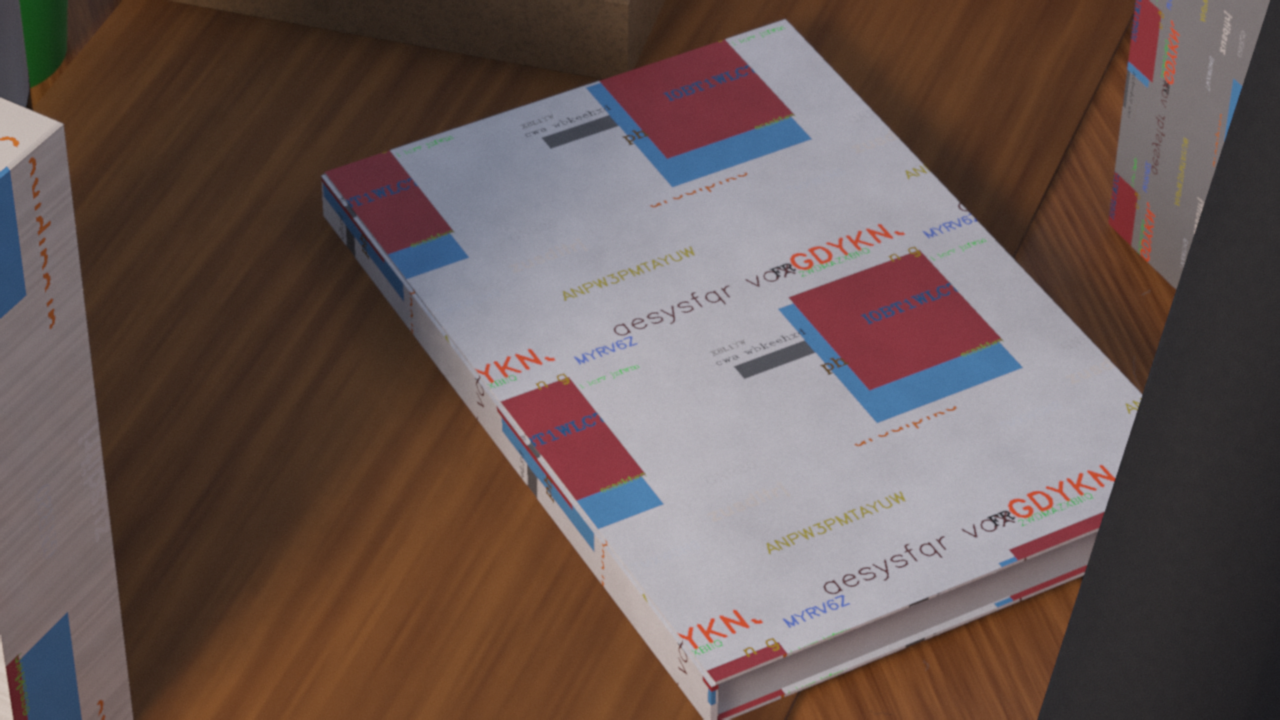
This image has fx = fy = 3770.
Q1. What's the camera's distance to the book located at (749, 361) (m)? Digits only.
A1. 1.024

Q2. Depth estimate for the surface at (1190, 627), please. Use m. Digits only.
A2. 0.637

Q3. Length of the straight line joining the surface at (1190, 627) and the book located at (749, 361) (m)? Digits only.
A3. 0.394

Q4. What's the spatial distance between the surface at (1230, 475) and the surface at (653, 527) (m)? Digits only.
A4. 0.370

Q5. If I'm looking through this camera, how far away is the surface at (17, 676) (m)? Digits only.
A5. 0.884

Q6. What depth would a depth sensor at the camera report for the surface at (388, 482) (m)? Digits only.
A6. 1.010

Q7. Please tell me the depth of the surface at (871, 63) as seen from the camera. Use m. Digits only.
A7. 1.148

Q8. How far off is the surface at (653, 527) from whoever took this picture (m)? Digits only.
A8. 0.976

